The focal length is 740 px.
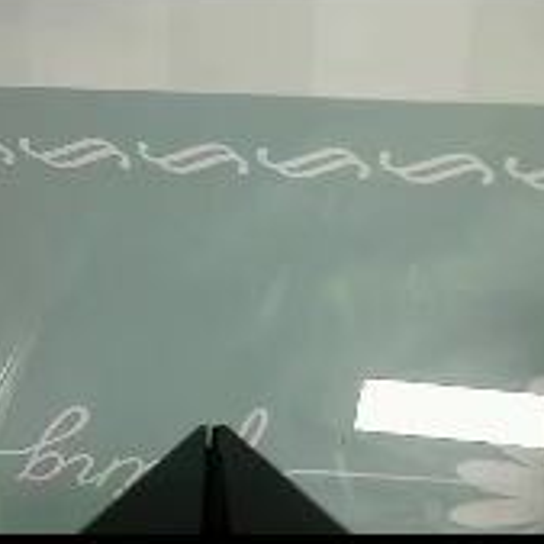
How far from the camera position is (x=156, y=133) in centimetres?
23.1

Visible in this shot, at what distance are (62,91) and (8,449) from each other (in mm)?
149

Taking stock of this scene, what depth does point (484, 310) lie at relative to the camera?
26.2 centimetres

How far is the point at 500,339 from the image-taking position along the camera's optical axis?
0.876ft

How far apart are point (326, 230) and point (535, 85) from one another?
7.4 cm

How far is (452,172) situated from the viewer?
23.9cm

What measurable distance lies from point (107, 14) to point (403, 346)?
0.488 ft

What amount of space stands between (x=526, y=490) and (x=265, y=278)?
13.7 cm

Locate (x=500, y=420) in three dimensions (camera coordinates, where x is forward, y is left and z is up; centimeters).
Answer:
(28.3, -8.5, -5.6)

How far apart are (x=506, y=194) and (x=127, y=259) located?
4.94 inches

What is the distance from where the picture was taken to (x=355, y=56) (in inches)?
8.77

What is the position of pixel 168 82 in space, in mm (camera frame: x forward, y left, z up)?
(224, 31, 58)

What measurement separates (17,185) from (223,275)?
0.075m

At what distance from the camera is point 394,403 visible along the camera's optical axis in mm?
280

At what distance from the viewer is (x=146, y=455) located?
290mm

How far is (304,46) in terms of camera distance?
8.70 inches

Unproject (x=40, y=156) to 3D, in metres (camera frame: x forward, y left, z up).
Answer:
(0.234, 0.075, 0.037)

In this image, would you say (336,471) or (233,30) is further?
(336,471)

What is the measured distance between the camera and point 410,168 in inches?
9.39
